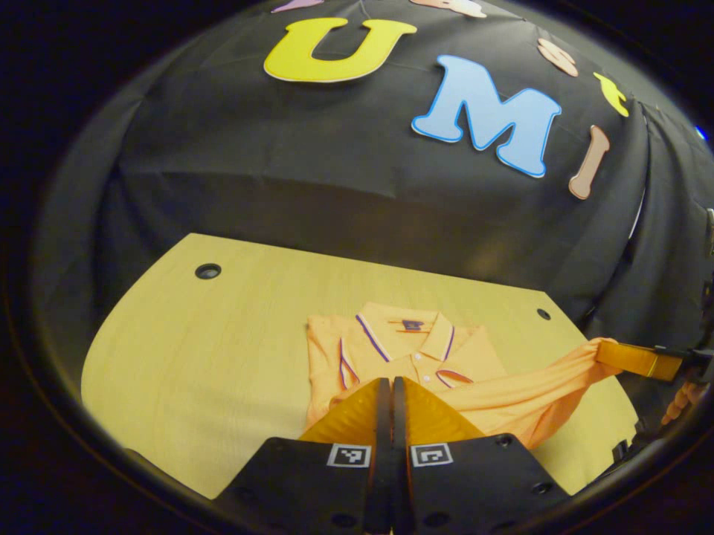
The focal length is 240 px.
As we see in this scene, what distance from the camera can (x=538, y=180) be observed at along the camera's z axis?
17.35 inches

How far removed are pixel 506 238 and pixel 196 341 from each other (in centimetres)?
73.0

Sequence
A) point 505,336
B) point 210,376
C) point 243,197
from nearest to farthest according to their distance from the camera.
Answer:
point 210,376 → point 505,336 → point 243,197

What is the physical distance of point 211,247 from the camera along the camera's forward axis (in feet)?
1.702

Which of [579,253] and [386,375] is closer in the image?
[386,375]

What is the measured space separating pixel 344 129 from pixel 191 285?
1.567ft

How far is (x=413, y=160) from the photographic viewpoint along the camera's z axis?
1.524 ft

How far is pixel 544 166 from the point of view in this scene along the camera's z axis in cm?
41.2

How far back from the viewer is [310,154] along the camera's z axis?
1.510 feet

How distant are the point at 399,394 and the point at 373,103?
55.9cm

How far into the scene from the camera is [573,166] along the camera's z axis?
1.311 feet

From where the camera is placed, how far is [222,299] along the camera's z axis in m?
0.383

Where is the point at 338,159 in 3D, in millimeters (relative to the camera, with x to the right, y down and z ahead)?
(-46, -264, 465)

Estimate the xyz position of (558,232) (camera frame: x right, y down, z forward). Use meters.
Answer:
(0.602, -0.128, 0.524)

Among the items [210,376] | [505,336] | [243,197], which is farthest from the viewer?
[243,197]

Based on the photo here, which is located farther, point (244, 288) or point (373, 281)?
point (373, 281)

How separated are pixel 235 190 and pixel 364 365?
513 millimetres

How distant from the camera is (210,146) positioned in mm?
431

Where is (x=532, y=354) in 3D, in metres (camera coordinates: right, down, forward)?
(0.369, 0.214, 0.373)

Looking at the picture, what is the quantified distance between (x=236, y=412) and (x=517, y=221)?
72.7 centimetres

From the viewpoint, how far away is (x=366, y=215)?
0.529 metres

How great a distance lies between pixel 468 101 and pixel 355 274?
53.4 centimetres

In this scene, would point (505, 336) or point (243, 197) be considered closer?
point (505, 336)
